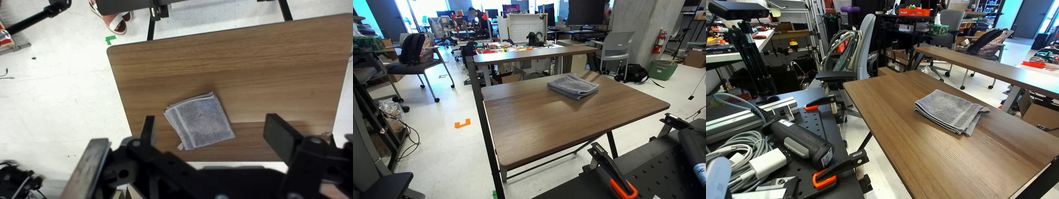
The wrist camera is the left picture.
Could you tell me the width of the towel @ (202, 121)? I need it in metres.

0.164

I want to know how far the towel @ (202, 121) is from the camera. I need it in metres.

0.610

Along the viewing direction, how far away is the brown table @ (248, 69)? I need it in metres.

0.547

